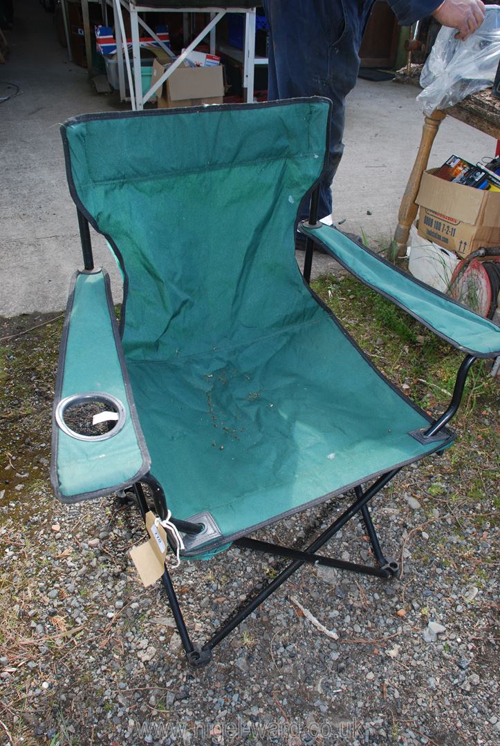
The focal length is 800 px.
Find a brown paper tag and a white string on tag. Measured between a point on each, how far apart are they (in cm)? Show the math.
Brown paper tag: pixel (151, 552), depth ≈ 114.5 cm
White string on tag: pixel (173, 534), depth ≈ 112.2 cm
Offset across the image ≈ 4.6 cm
Depth offset = 114.5 - 112.2 = 2.3 cm
Distance = √(offset across the image² + depth offset²) = √(4.6² + 2.3²) = 5.1 cm
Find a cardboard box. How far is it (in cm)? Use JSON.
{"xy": [188, 85], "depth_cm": 326.0}
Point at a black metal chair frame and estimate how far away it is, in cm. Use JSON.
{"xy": [265, 546], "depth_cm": 127.9}
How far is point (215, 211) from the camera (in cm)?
155.0
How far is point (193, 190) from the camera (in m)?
1.511
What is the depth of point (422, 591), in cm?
150.3
